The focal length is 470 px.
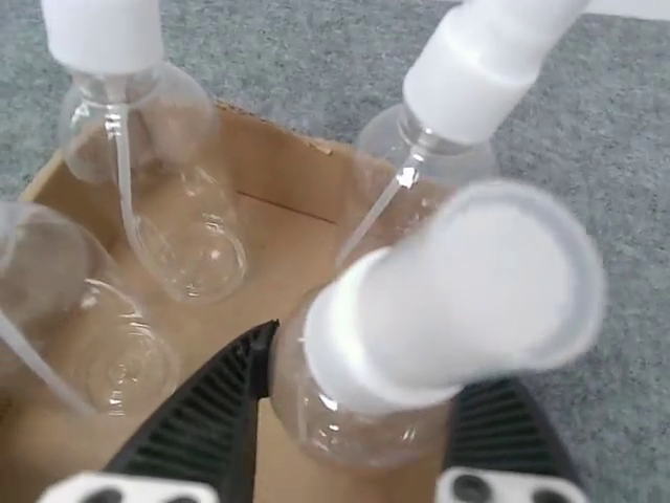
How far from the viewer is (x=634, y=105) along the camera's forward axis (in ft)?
0.94

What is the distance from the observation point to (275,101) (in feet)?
0.89

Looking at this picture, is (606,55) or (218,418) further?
(606,55)

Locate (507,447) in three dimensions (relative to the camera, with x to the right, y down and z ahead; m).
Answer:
(0.029, 0.035, 0.084)

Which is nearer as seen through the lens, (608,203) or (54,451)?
(54,451)

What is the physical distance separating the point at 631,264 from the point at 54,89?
315 mm

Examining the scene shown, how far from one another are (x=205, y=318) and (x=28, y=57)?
0.20 m

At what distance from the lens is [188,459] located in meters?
0.09

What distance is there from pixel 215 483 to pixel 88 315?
0.15 meters

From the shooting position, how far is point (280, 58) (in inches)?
11.25

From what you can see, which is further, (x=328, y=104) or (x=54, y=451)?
(x=328, y=104)

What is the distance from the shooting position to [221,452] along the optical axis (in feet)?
0.29

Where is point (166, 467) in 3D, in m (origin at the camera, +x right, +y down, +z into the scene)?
(-0.031, 0.037, 0.082)

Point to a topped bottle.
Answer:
(450,304)

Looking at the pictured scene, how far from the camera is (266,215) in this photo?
0.23 metres

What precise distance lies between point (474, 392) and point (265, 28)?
10.59 inches

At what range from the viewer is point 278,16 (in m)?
0.30

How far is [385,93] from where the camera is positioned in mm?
284
